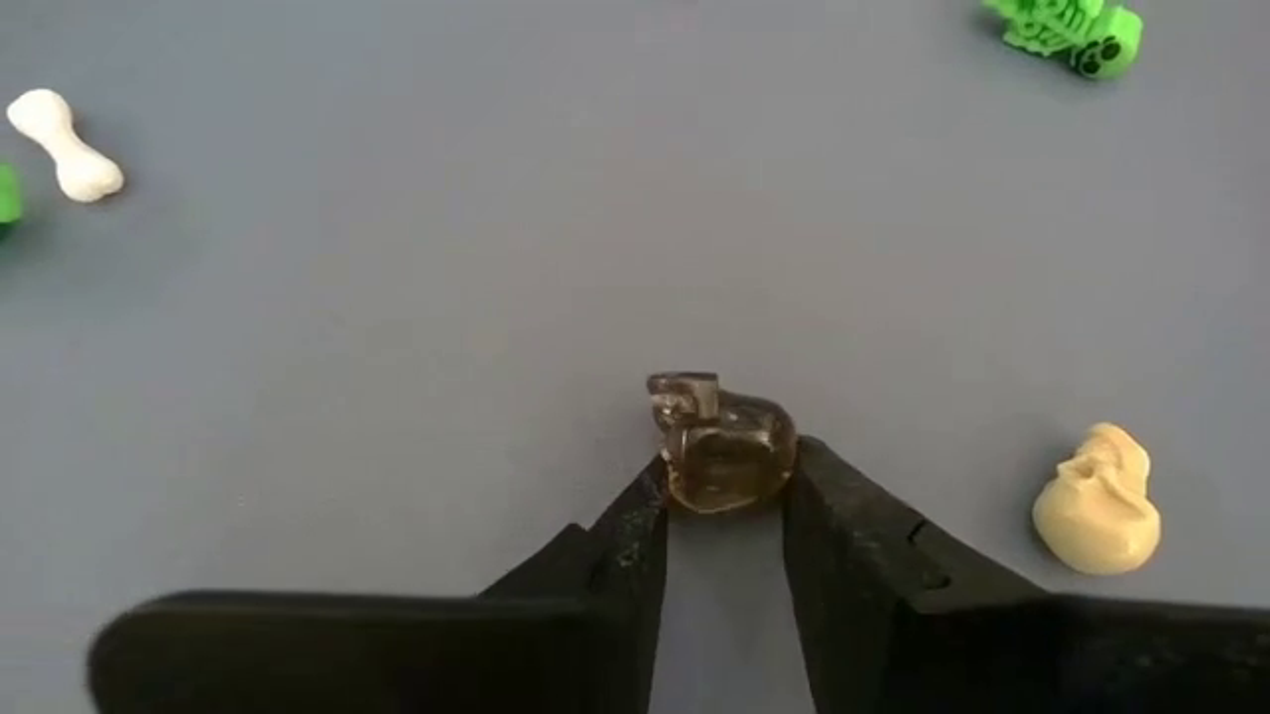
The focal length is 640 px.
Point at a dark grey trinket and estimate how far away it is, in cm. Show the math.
Position in the image: (719, 445)
Edges: (713, 373), (742, 507)
Size in the image = sqrt((742 - 713)**2 + (507 - 373)**2) = 137 px
Physical size ~ 2.2 cm
Distance from the camera = focal length * physical size / size in the image = 640 * 2.2 / 137 = 10.3 cm
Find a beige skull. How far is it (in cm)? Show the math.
Position in the image: (1100, 498)
Edges: (1060, 560), (1150, 459)
Size in the image = sqrt((1150 - 1060)**2 + (560 - 459)**2) = 135 px
Physical size ~ 2.2 cm
Distance from the camera = focal length * physical size / size in the image = 640 * 2.2 / 135 = 10.4 cm
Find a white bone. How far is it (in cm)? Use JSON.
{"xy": [64, 147], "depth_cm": 11.6}
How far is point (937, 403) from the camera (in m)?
0.116
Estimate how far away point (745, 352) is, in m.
0.117
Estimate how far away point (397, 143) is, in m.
0.126
